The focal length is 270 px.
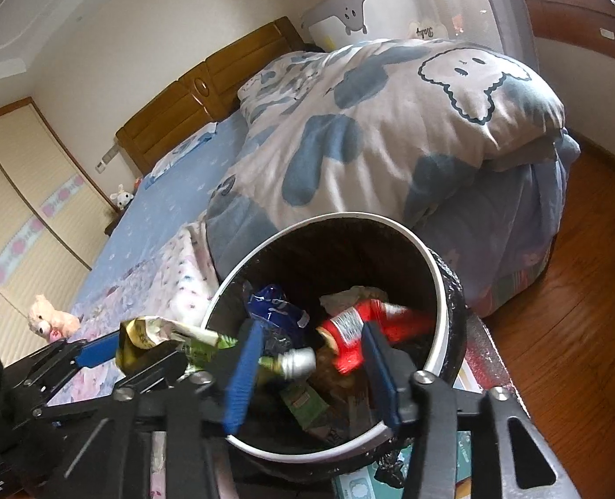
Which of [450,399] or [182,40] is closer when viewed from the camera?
[450,399]

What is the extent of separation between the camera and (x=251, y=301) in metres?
0.255

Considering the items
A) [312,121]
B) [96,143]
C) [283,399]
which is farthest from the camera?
[96,143]

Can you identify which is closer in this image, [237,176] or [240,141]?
[237,176]

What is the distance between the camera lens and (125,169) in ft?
6.843

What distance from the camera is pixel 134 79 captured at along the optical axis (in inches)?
64.46

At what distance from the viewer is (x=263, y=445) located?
0.144 metres

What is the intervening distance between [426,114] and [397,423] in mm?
304

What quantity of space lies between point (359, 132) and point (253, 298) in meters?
0.217

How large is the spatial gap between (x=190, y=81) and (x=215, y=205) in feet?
6.754

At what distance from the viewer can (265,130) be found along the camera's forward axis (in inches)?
21.47

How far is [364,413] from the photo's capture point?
197mm

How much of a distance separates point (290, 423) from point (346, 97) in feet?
1.381

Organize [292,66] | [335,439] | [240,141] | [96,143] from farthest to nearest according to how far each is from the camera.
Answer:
[96,143], [292,66], [240,141], [335,439]

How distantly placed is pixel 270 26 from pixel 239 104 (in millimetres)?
743

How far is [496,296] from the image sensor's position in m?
0.501

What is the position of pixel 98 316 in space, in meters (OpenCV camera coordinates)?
(-0.462, 0.145, 0.455)

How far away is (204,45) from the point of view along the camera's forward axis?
1.635 m

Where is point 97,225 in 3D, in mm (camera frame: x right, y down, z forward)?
(-1982, -237, 1983)

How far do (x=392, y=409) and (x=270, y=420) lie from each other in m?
0.176

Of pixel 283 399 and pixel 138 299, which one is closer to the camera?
pixel 283 399

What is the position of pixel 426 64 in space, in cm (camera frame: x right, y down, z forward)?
(17.2, -26.9, 29.7)

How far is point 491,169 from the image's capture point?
325mm
